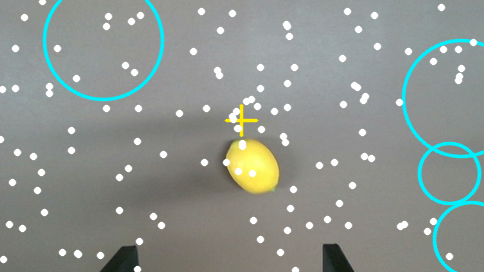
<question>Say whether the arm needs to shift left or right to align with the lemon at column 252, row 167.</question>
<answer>right</answer>
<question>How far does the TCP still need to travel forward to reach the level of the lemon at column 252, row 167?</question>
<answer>239 millimeters</answer>
